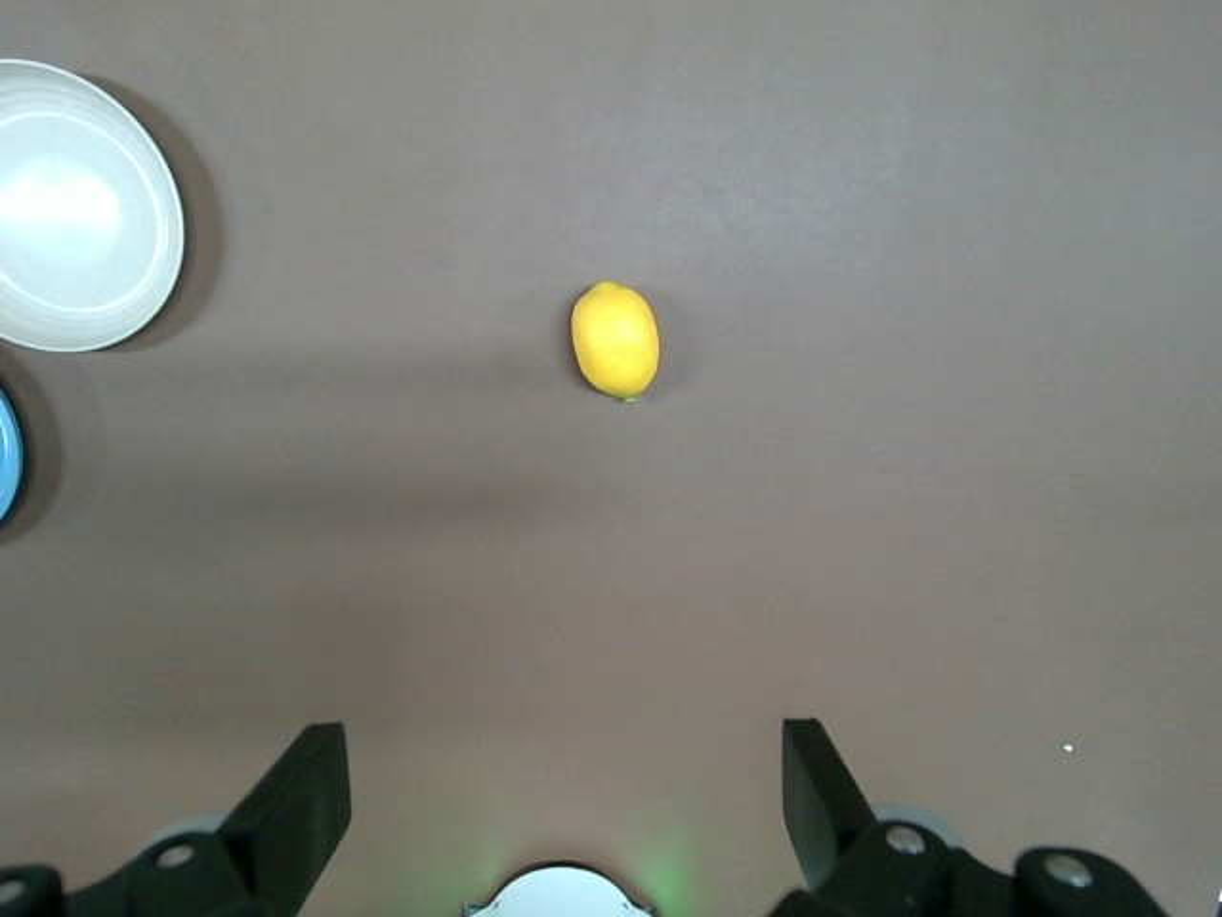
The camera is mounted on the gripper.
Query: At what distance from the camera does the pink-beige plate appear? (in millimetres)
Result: 546 mm
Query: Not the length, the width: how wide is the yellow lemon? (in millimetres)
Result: 65 mm
